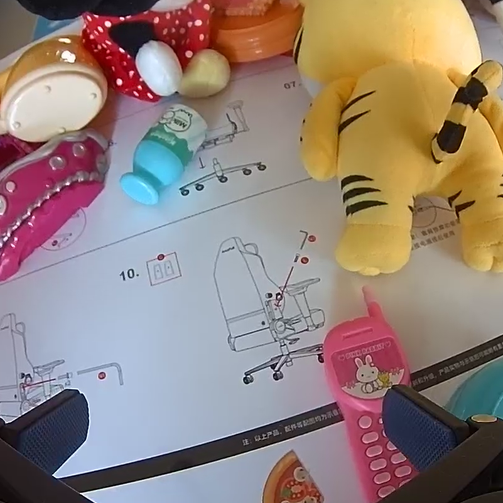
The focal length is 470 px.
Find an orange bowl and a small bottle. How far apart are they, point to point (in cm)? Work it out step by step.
Orange bowl: pixel (247, 38), depth: about 29.5 cm
Small bottle: pixel (171, 143), depth: about 25.5 cm
Gap in the image plane: about 10.0 cm
Depth gap = 29.5 - 25.5 = 4.0 cm
Total distance = sqrt(gap in the image plane^2 + depth gap^2) = sqrt(10.0^2 + 4.0^2) = 10.8 cm
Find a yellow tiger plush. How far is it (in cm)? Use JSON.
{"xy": [411, 126], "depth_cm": 20.0}
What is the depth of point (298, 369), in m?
0.213
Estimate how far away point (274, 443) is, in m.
0.198
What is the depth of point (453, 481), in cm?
6.7
